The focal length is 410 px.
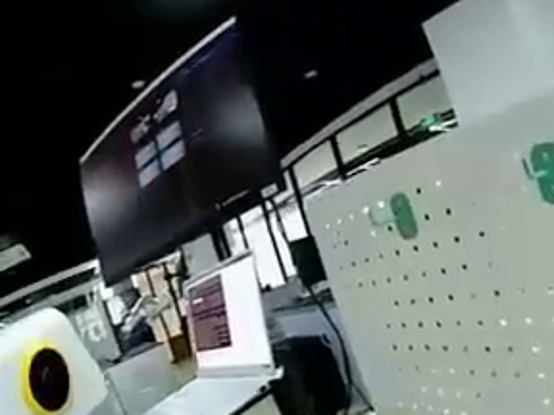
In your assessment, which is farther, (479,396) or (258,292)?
(258,292)

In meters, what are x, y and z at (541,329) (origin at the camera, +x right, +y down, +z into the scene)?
(0.202, 0.089, 0.255)

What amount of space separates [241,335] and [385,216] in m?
0.515

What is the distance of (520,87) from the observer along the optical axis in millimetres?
2414

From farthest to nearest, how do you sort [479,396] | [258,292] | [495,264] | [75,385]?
[258,292] > [479,396] > [495,264] > [75,385]

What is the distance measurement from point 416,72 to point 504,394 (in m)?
3.960

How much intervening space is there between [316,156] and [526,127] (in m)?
4.971

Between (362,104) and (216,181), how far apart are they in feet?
13.168

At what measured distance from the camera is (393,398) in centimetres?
43.9

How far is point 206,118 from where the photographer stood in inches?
28.84

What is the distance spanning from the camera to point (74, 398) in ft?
0.441

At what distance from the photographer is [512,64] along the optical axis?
95.74 inches

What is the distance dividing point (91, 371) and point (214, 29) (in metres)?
0.710

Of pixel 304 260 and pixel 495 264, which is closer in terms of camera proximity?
pixel 495 264

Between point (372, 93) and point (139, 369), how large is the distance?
3739mm

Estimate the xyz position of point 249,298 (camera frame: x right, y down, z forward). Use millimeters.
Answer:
(-57, 174, 785)

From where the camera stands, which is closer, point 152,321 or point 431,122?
point 431,122

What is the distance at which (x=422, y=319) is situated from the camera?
0.373m

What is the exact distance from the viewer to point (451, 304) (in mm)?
336

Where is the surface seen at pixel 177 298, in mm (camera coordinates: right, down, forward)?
(-1174, 976, 4551)

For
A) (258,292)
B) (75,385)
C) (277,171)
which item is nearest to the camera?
(75,385)

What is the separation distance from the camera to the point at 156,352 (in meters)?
3.978

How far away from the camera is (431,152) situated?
0.327m
